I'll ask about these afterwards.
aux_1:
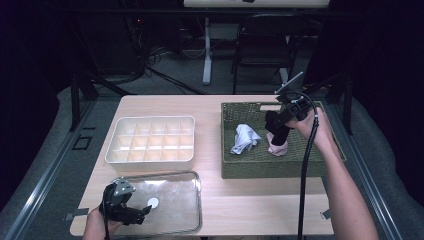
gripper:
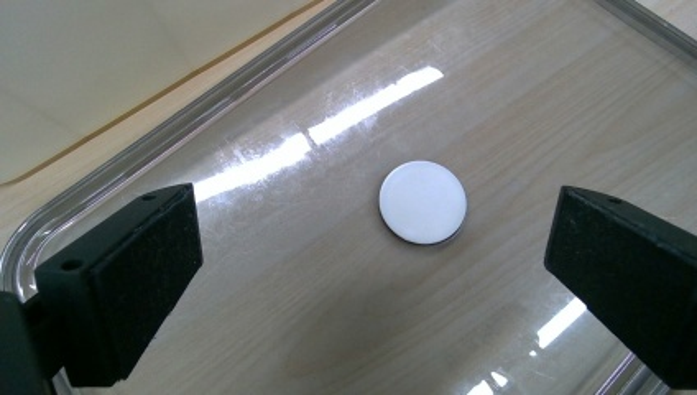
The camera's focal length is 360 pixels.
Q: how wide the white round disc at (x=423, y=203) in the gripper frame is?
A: Roughly 0.036 meters.
